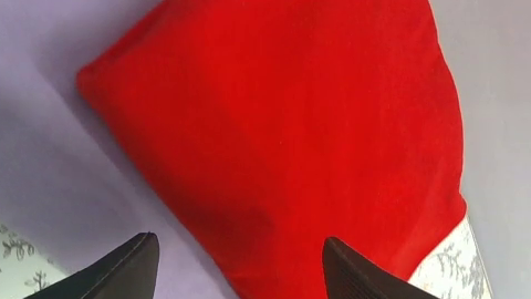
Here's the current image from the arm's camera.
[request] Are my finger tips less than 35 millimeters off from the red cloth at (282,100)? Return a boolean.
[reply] False
